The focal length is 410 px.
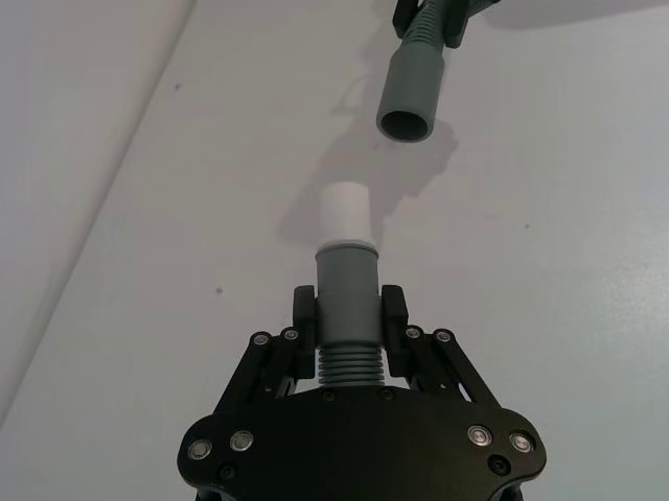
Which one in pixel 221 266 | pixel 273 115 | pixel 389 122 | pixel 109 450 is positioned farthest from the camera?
pixel 273 115

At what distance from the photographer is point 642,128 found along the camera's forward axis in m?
0.28

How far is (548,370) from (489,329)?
37mm

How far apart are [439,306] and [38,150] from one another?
345 mm

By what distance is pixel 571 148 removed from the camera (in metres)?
0.29

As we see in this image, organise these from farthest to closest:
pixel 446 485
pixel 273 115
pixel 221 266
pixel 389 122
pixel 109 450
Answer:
1. pixel 273 115
2. pixel 221 266
3. pixel 109 450
4. pixel 389 122
5. pixel 446 485

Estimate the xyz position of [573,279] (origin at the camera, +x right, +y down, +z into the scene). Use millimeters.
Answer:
(146, 22, 251)

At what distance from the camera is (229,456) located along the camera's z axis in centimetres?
9.2

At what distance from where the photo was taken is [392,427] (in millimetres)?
97

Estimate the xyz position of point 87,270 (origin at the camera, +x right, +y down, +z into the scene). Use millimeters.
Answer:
(-211, 23, 346)

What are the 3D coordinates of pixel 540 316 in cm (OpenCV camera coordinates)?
(12.2, 4.3, 24.5)

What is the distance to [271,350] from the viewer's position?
141 millimetres

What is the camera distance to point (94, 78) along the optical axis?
403mm

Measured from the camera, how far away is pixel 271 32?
0.48 m

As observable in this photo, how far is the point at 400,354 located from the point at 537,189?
0.20 m

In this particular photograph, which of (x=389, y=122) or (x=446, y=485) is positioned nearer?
(x=446, y=485)

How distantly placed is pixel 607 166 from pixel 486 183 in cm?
7.8

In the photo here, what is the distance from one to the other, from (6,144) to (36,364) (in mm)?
171

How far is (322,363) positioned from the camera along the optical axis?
146mm

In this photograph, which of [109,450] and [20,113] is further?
[20,113]

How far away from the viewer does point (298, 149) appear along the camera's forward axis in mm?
374

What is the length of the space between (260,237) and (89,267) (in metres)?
0.15

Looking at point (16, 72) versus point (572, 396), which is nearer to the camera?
point (572, 396)
